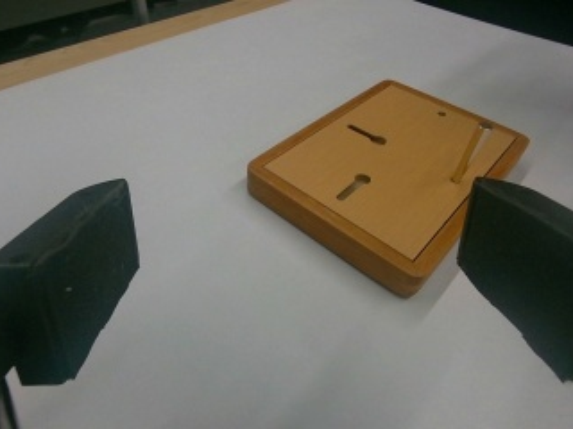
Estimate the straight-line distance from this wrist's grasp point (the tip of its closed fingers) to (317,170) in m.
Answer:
0.143

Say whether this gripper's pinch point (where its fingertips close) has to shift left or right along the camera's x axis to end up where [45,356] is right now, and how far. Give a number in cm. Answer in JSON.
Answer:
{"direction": "left", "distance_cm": 4.2}

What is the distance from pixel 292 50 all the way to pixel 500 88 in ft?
0.696

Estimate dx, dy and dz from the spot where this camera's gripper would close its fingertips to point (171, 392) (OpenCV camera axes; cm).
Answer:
(-5.1, 8.2, 5.8)

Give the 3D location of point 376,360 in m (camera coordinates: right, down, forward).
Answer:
(0.042, 0.069, 0.184)

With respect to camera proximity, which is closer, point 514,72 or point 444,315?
point 444,315

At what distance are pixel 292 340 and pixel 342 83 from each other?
10.61 inches

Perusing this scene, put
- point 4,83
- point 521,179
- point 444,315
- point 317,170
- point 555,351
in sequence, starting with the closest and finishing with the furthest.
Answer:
point 555,351, point 444,315, point 317,170, point 521,179, point 4,83

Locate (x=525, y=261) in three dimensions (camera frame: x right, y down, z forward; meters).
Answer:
(0.047, 0.009, 0.078)

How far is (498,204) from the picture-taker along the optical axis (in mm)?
84

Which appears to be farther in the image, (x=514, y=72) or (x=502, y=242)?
(x=514, y=72)

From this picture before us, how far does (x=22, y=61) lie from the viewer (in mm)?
366

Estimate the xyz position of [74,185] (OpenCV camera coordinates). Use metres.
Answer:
(-0.141, -0.020, 0.253)

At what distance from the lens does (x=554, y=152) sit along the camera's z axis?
317mm

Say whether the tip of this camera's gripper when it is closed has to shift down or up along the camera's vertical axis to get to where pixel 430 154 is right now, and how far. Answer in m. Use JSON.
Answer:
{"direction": "up", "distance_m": 0.036}

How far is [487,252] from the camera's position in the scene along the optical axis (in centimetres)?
8.7

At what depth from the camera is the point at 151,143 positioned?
11.36 inches

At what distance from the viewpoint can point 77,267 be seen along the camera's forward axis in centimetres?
7.0

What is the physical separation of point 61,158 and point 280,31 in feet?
0.969

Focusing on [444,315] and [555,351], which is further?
[444,315]

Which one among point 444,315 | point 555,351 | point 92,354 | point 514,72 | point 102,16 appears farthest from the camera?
point 102,16

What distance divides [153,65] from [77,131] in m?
0.122

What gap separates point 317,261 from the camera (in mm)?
223

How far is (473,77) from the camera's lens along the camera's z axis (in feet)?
1.310

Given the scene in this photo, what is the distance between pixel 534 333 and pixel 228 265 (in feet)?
0.528

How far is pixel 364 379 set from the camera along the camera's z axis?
0.580ft

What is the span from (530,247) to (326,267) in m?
0.148
